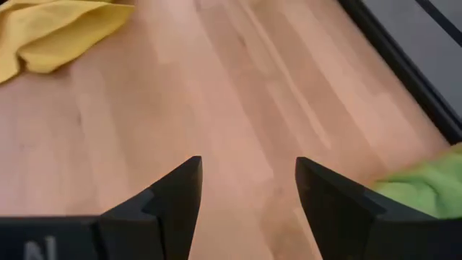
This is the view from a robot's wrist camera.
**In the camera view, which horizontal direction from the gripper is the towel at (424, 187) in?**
right

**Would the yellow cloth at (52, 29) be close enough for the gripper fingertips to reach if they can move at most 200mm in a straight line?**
No

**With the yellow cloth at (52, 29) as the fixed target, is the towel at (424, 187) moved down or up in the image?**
up

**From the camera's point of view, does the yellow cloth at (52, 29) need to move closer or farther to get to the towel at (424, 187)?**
closer

